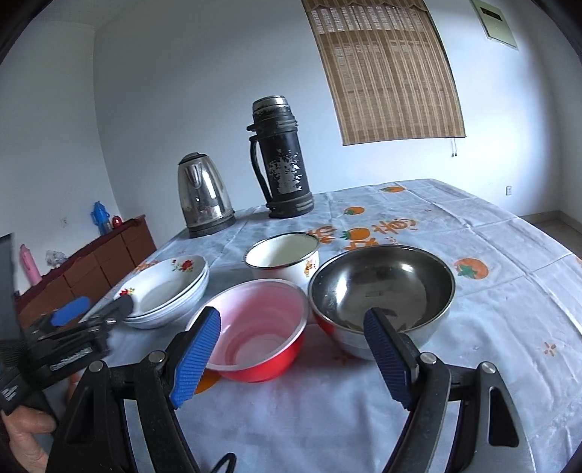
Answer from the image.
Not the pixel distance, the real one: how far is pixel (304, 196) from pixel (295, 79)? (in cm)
149.5 cm

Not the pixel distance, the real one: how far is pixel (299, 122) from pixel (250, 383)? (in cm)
185.6 cm

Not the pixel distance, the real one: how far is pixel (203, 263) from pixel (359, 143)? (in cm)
175.4 cm

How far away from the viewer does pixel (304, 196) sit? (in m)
0.615 m

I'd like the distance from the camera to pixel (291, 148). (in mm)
567 mm

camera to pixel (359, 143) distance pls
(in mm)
1737 mm

